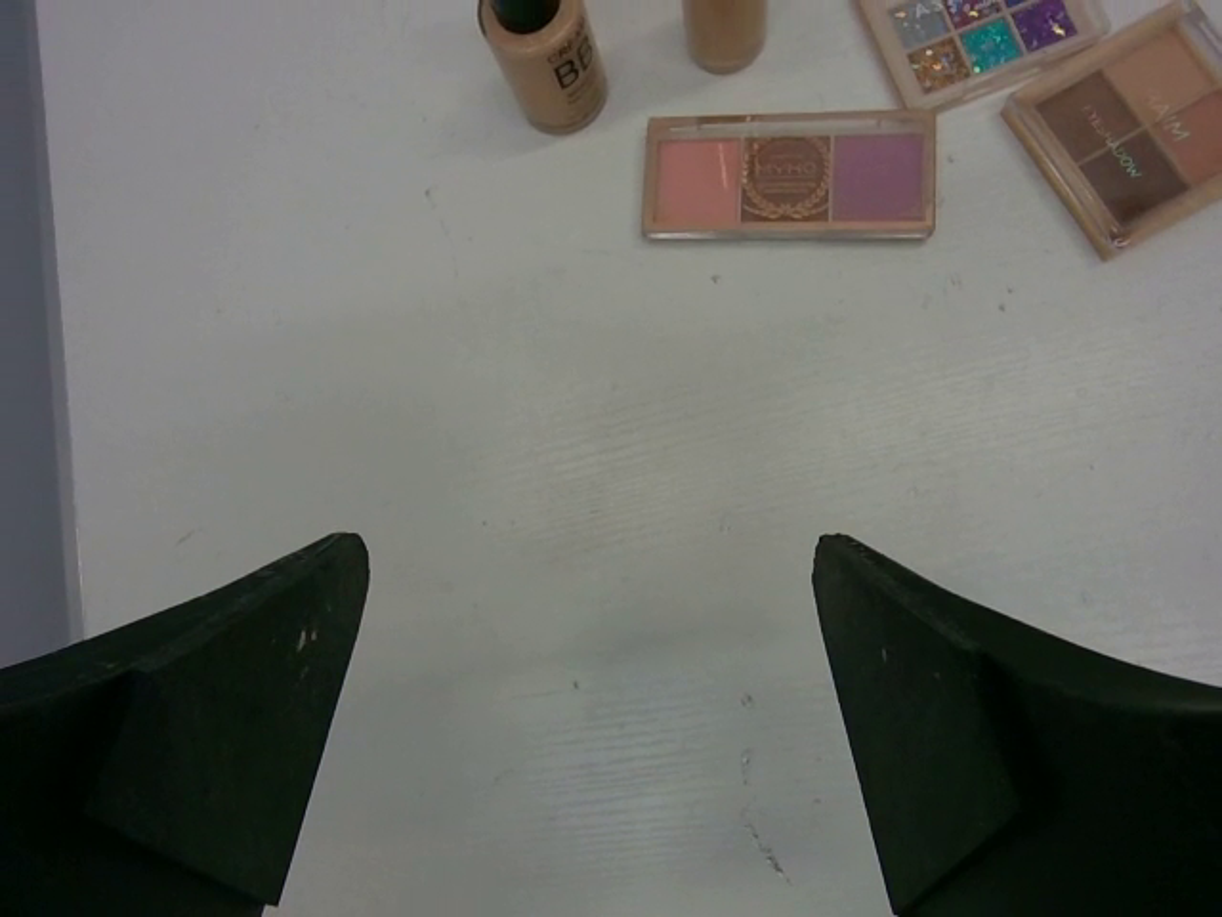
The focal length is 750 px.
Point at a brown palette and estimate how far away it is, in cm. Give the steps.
Location: (1121, 128)
Opposite edges: (1096, 49), (1189, 211)
Span in the image = sqrt((1189 - 1096)^2 + (211 - 49)^2) = 187 px
Physical span ≈ 6.6 cm
Distance = focal length * physical span / span in the image = 750 * 6.6 / 187 = 26.5 cm
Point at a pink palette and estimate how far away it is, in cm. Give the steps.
Location: (745, 176)
Opposite edges: (646, 174), (934, 174)
Span in the image = 934 - 646 = 288 px
Physical span ≈ 10.4 cm
Distance = focal length * physical span / span in the image = 750 * 10.4 / 288 = 27.1 cm
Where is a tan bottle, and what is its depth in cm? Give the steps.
Location: (541, 39)
Opposite edges: (504, 72), (595, 45)
Span in the image = sqrt((595 - 504)^2 + (72 - 45)^2) = 95 px
Physical span ≈ 3.4 cm
Distance = focal length * physical span / span in the image = 750 * 3.4 / 95 = 26.8 cm
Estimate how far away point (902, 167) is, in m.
0.266
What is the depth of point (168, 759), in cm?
8.6
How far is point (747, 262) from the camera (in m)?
0.278
